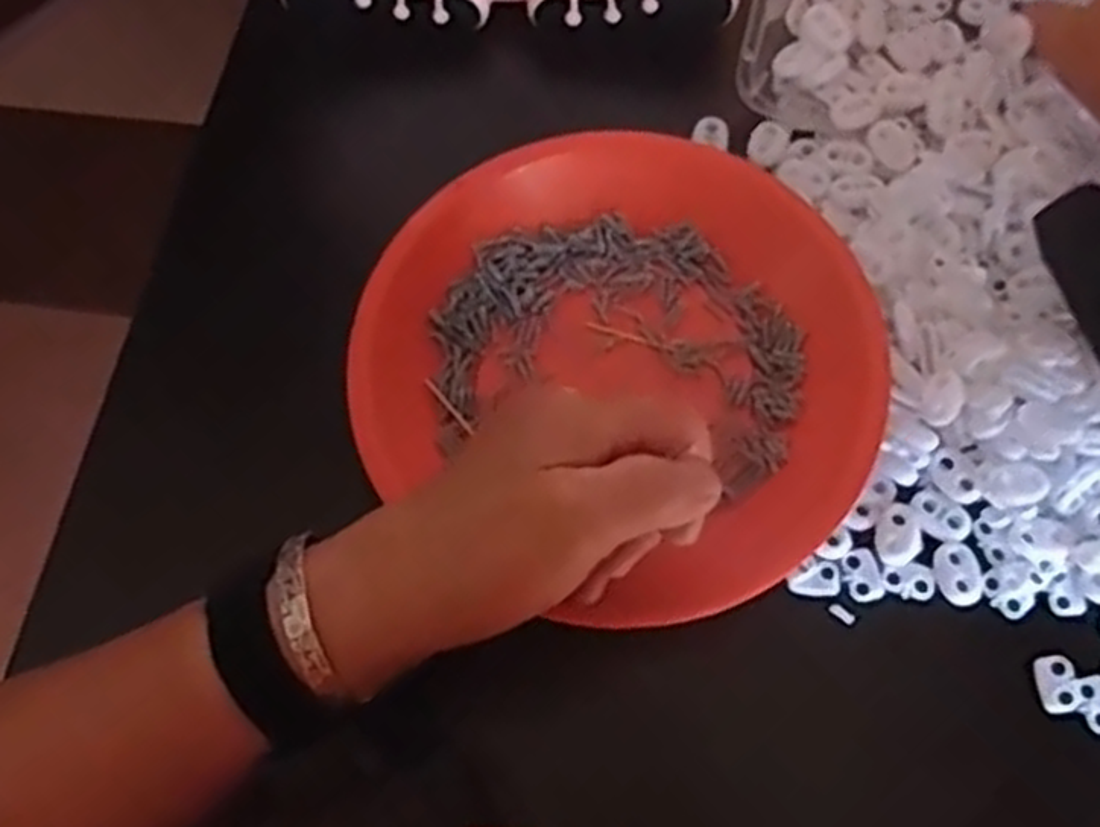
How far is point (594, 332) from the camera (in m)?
0.392
